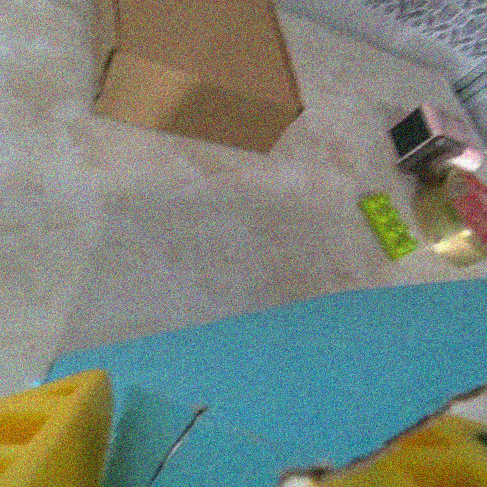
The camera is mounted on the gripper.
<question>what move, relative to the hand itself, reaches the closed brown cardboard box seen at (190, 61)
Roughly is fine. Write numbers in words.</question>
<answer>zero inches to the left, three inches up, nine inches forward</answer>
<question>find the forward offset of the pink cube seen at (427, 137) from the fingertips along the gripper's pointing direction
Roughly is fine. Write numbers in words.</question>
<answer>fourteen inches</answer>
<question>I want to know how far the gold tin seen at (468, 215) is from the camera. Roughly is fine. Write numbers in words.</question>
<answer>fifteen inches</answer>
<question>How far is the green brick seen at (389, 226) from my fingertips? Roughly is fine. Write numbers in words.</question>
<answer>thirteen inches</answer>
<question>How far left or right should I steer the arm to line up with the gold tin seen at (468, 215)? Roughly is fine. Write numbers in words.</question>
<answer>ten inches to the right</answer>
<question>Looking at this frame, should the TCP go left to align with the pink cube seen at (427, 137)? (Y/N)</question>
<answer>N</answer>
